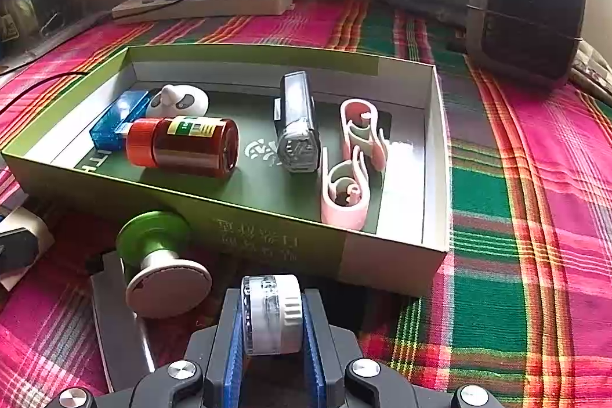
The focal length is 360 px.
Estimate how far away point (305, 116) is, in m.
0.180
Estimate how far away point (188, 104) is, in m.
0.213
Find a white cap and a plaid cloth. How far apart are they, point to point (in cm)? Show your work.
White cap: pixel (271, 299), depth ≈ 11.0 cm
Plaid cloth: pixel (575, 191), depth ≈ 17.1 cm
Difference in the image plane ≈ 20.6 cm
Depth difference = 17.1 - 11.0 = 6.1 cm
Straight-line distance = √(difference in the image plane² + depth difference²) = √(20.6² + 6.1²) = 21.5 cm
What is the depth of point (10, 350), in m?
0.130
